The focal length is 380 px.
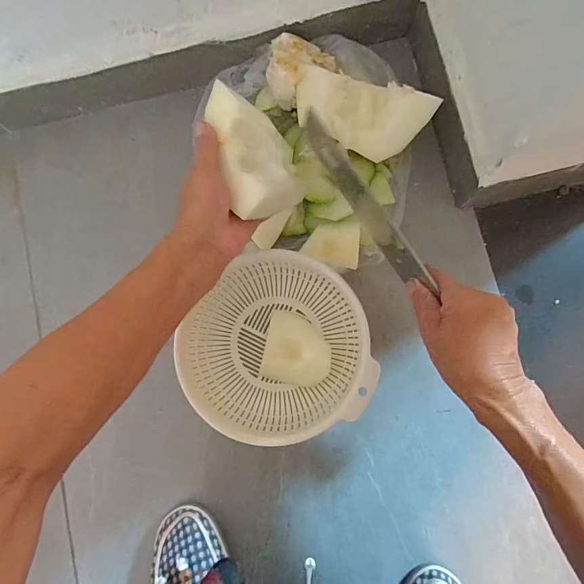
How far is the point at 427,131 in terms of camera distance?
0.520 m

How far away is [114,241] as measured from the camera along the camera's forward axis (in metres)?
0.521

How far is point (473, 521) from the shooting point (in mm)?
464

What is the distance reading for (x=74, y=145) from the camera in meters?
0.537

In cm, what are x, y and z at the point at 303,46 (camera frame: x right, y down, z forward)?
(1.5, -31.1, 48.4)

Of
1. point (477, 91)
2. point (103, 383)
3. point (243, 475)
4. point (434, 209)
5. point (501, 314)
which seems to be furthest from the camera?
point (434, 209)

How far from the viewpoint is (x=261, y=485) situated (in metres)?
0.478

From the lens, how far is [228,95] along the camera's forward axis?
0.362 m

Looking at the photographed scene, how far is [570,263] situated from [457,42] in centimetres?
31.6

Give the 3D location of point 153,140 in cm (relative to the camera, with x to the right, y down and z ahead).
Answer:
(-19.5, -21.3, 53.7)

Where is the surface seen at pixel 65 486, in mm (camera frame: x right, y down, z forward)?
(-285, 245, 480)

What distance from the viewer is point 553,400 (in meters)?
0.491

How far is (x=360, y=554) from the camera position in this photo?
466 millimetres

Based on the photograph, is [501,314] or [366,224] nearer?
[501,314]

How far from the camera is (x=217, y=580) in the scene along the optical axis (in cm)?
32.2

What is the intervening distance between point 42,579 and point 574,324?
756 millimetres

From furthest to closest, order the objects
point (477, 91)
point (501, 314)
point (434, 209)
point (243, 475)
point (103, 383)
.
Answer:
point (434, 209) > point (243, 475) > point (477, 91) > point (501, 314) > point (103, 383)

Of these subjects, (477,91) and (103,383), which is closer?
(103,383)

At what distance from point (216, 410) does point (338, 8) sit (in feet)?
1.678

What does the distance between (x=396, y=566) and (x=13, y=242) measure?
655 mm

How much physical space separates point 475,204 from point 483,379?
293 millimetres

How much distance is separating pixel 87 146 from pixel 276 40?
0.968ft

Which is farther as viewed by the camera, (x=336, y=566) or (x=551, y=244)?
(x=551, y=244)
